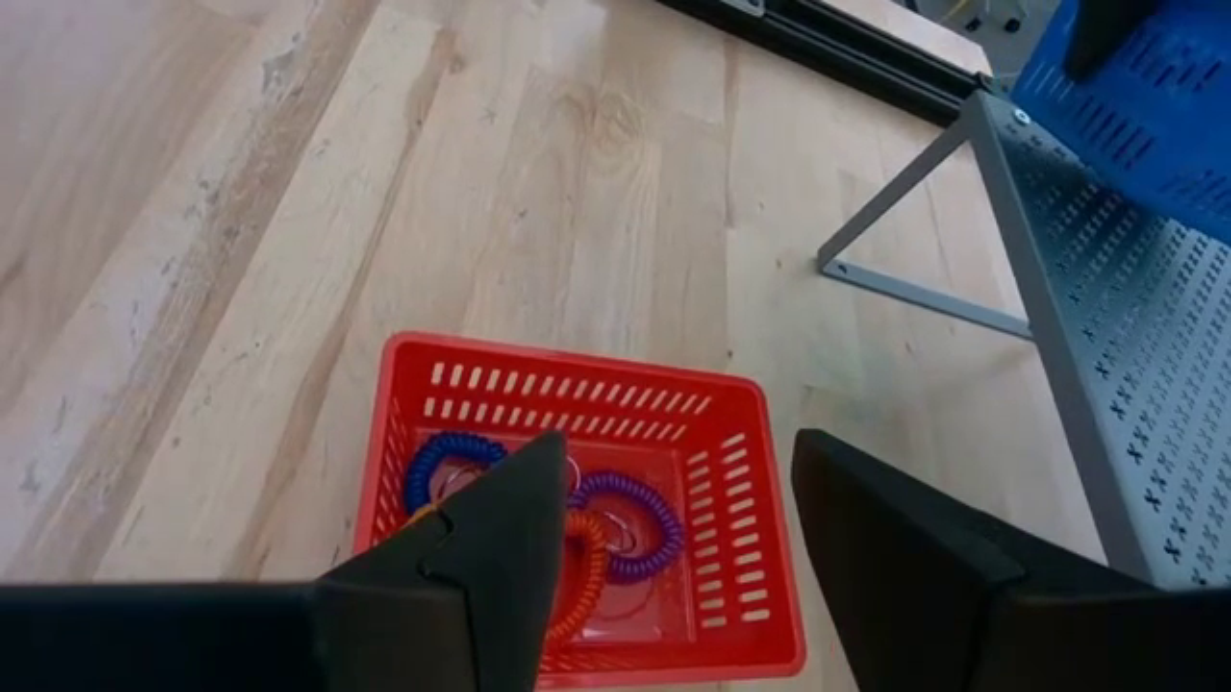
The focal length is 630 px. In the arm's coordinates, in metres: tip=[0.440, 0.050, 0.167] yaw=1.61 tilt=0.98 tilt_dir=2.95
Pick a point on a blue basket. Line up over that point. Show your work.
Blue basket: at (1139, 122)
Spot straight below the gripper: (504, 620)
Error right in the picture ~ 0.196 m
Error up in the picture ~ 0.160 m
Picture right, in the arm's axes = (cos(yaw), sin(yaw)) = (cos(1.61), sin(1.61)) = (-0.039, 0.999)
Picture up, in the arm's axes = (-sin(yaw), cos(yaw)) = (-0.999, -0.039)
Move = error right * picture right + error up * picture up = 0.196 * (-0.039, 0.999) + 0.160 * (-0.999, -0.039) = (-0.167, 0.190) m
New position = tip + move = (0.440, 0.050) + (-0.167, 0.190) = (0.273, 0.240) m
Length of the move = sqrt((-0.167)**2 + 0.190**2) = 0.253 m
Lined up before moving (within 0.02 m)? 0.253 >= 0.02, so no
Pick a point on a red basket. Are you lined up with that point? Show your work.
Red basket: at (660, 423)
Spot straight below the gripper: (504, 620)
Error right in the picture ~ 0.057 m
Error up in the picture ~ 0.082 m
Picture right, in the arm's axes = (cos(yaw), sin(yaw)) = (cos(1.61), sin(1.61)) = (-0.039, 0.999)
Picture up, in the arm's axes = (-sin(yaw), cos(yaw)) = (-0.999, -0.039)
Move = error right * picture right + error up * picture up = 0.057 * (-0.039, 0.999) + 0.082 * (-0.999, -0.039) = (-0.084, 0.054) m
New position = tip + move = (0.440, 0.050) + (-0.084, 0.054) = (0.356, 0.104) m
Length of the move = sqrt((-0.084)**2 + 0.054**2) = 0.100 m
Lined up (within 0.02 m)? 0.100 >= 0.02, so no
